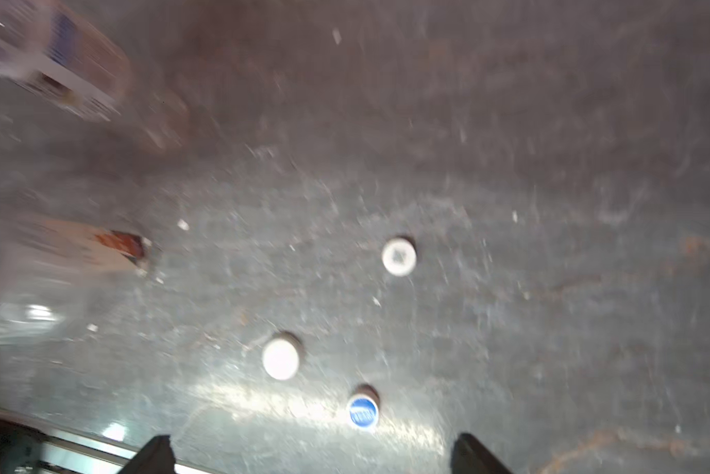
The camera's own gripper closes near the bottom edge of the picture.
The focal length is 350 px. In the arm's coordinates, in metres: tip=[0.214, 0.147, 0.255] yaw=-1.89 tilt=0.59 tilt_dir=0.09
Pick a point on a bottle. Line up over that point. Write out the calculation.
Bottle: pixel (33, 43)
Spot straight below the gripper: (375, 337)
Gap right in the image ≈ -0.197 m
Gap up in the image ≈ 0.183 m
Image right, in the arm's axes = (cos(yaw), sin(yaw)) = (cos(-1.89), sin(-1.89)) = (-0.314, -0.949)
Image up, in the arm's axes = (-sin(yaw), cos(yaw)) = (0.949, -0.314)
Move = gap right × image right + gap up × image up = -0.197 × (-0.314, -0.949) + 0.183 × (0.949, -0.314) = (0.236, 0.129) m
Goal = tip + move = (0.214, 0.147) + (0.236, 0.129) = (0.450, 0.276) m
Length of the move = √(0.236² + 0.129²) = 0.269 m
Already lined up (within 0.02 m)? 0.269 ≥ 0.02, so no
